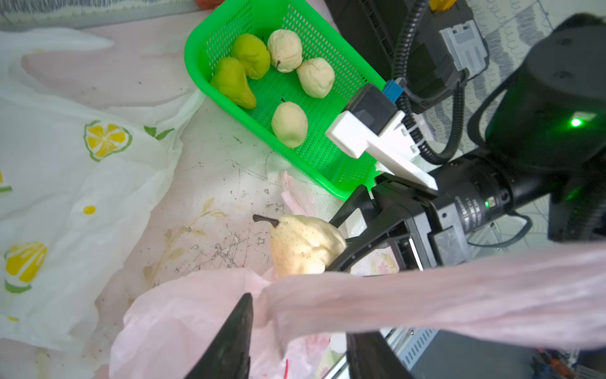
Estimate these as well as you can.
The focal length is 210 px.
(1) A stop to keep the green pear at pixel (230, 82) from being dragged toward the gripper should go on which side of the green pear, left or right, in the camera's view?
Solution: right
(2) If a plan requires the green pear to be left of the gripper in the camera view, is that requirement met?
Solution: yes
